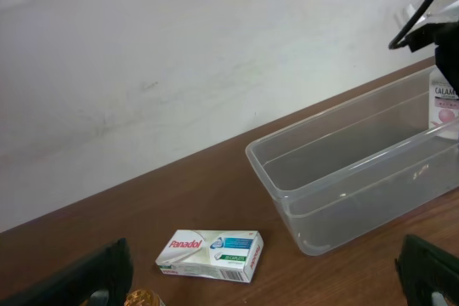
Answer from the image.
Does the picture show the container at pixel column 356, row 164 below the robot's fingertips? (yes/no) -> No.
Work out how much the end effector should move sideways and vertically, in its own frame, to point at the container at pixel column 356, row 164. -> 3.2 inches to the right and 2.0 inches down.
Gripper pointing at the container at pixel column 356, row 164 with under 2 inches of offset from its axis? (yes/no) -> No.
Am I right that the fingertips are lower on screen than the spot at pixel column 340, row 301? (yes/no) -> No.
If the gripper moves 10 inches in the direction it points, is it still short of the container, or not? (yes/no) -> No.
